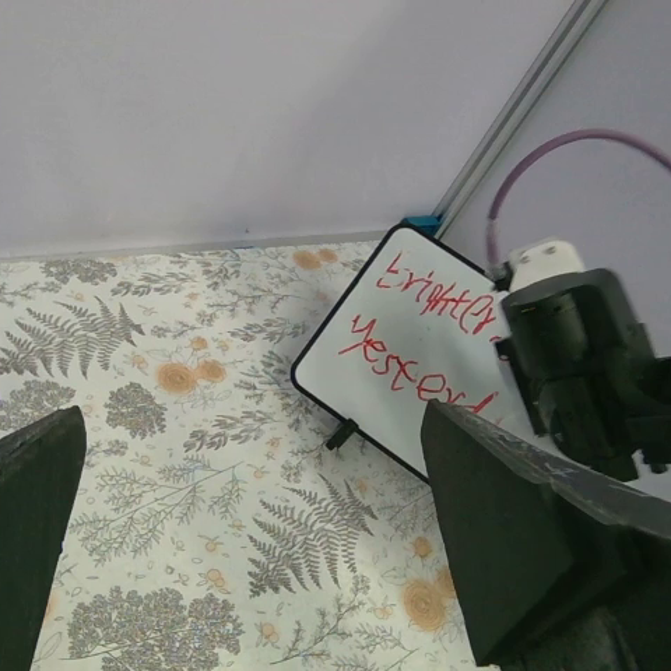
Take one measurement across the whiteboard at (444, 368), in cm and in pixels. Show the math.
Actual size ≈ 22.3 cm
Opposite edges: (343, 296), (527, 428)
Size in pixels = √((527 − 343)² + (428 − 296)²) = 226 px
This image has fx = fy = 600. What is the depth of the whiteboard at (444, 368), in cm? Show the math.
Distance from the camera = focal length × actual size ÷ size in pixels = 600 × 22.3 ÷ 226 = 59.2 cm
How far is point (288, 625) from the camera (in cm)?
48.2
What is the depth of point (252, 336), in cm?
68.2
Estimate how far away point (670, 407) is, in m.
0.34
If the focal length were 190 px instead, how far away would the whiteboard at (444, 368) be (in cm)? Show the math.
Distance from the camera = focal length × actual size ÷ size in pixels = 190 × 22.3 ÷ 226 = 18.7 cm
